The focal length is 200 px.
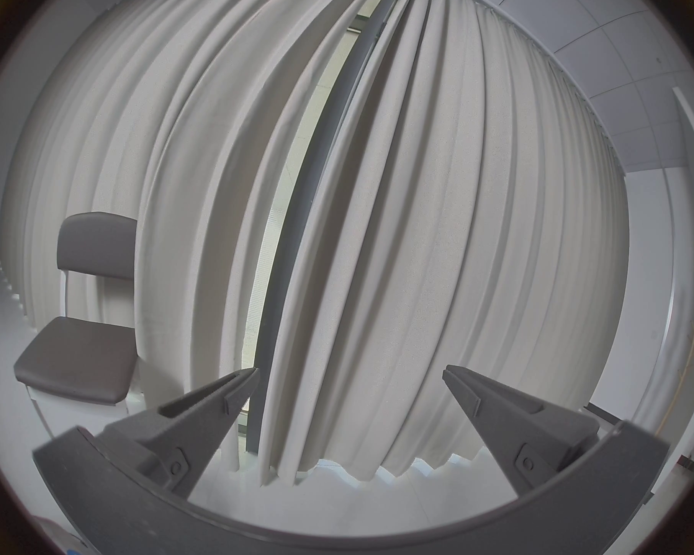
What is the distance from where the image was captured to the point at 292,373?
0.504 meters

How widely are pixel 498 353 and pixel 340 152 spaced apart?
31.98 inches

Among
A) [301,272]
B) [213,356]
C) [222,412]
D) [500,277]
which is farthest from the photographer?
[500,277]

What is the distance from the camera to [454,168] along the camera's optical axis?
1.594 ft

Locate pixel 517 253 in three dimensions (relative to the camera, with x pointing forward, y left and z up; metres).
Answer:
(0.566, -0.607, 0.082)

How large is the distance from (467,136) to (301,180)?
0.528 metres

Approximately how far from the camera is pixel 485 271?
533 millimetres

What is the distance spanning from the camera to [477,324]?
55.8 cm

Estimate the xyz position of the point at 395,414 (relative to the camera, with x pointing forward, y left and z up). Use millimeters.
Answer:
(559, -157, -447)

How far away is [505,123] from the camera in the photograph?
0.474 metres

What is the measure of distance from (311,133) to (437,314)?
648 millimetres

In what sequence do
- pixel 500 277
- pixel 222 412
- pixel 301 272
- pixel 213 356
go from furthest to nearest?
1. pixel 500 277
2. pixel 213 356
3. pixel 301 272
4. pixel 222 412

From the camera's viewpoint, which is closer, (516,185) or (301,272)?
(301,272)

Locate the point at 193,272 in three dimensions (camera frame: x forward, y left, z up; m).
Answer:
(0.408, 0.373, 0.010)

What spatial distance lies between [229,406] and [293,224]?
0.532m

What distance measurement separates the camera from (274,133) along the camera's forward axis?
0.377 m

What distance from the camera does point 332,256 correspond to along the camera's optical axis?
485mm

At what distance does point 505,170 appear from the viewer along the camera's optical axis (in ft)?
1.626

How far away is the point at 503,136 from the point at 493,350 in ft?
2.522

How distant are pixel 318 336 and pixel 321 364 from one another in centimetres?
7.0

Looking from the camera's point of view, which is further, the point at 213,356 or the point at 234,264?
the point at 213,356

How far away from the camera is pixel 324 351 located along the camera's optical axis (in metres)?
0.459

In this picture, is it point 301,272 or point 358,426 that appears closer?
point 301,272
